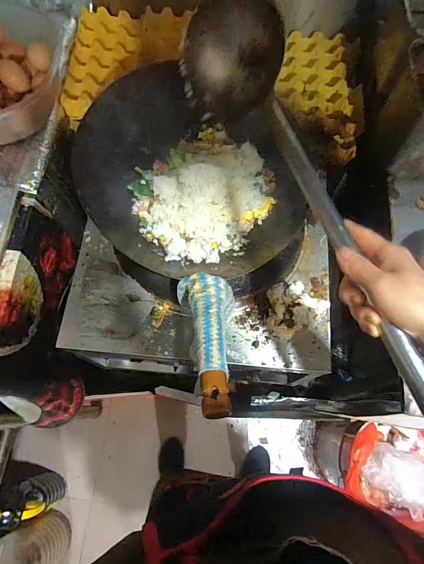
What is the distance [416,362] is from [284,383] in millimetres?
728

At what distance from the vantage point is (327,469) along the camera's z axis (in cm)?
99.9

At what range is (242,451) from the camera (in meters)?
1.086

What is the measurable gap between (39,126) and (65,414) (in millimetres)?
572

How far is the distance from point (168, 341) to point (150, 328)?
0.132 feet

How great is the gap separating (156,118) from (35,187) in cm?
25.6

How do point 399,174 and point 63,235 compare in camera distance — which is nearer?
point 399,174

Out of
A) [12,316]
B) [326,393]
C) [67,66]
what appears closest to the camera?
[12,316]

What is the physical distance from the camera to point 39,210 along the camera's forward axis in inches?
24.63

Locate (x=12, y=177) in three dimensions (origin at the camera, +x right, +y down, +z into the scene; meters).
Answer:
(-0.364, -0.188, 0.613)

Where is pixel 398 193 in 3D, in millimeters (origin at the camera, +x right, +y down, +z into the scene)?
(319, -148, 571)

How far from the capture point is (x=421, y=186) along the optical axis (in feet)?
1.866

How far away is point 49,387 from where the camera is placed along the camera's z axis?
2.176ft

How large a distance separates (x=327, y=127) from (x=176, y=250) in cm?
43.0

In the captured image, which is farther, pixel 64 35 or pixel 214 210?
pixel 64 35

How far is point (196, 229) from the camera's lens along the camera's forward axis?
0.589 m

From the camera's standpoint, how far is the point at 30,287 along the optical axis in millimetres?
604

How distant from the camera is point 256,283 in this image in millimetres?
599

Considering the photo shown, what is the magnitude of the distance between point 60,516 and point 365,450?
96.7 centimetres

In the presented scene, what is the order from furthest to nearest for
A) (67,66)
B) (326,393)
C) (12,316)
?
(326,393) → (67,66) → (12,316)

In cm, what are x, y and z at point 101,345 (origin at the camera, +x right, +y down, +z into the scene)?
(-20.3, 11.8, 58.9)

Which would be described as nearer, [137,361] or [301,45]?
[137,361]

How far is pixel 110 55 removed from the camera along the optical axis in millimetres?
736
